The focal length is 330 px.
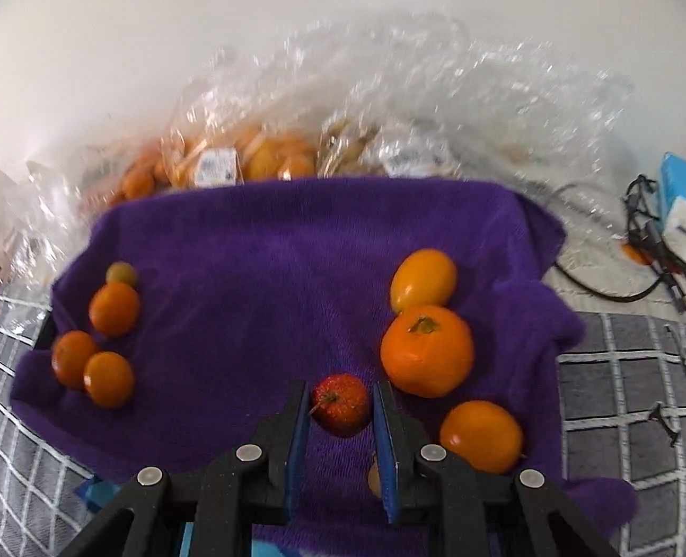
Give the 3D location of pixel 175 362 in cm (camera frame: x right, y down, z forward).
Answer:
(-10.1, 4.9, 17.4)

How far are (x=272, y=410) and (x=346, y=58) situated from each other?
0.940ft

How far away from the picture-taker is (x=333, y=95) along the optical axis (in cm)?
27.0

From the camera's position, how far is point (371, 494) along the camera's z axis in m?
0.118

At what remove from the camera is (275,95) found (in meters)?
0.276

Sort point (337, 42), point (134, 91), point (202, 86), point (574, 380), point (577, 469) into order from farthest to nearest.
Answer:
point (134, 91), point (202, 86), point (337, 42), point (574, 380), point (577, 469)

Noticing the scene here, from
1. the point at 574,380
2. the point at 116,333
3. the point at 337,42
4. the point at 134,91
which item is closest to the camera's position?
the point at 574,380

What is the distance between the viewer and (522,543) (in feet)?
0.144

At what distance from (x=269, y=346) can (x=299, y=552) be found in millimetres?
110

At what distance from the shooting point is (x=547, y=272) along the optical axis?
191 mm

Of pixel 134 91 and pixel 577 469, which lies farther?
pixel 134 91

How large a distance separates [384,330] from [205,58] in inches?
14.08

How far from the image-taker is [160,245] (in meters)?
0.244

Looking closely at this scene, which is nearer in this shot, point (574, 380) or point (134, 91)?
point (574, 380)

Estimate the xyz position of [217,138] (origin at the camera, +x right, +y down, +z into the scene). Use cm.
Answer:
(-12.4, -14.3, 29.1)

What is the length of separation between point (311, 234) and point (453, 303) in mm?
107

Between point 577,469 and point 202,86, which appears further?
point 202,86

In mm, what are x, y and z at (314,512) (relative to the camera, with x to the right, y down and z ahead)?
(-12, 101, 115)

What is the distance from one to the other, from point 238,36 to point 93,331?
0.323 m

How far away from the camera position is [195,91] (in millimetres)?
274

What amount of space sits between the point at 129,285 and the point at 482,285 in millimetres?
240

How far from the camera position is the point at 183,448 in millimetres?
140

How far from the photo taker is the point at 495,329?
0.517 feet
